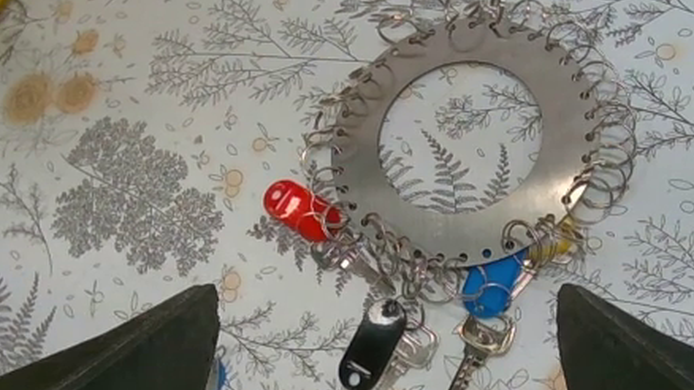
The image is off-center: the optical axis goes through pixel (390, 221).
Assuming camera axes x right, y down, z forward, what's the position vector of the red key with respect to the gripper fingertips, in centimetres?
-4.7, -2.5, 18.4
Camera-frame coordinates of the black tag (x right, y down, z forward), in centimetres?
-0.5, 5.4, 30.5
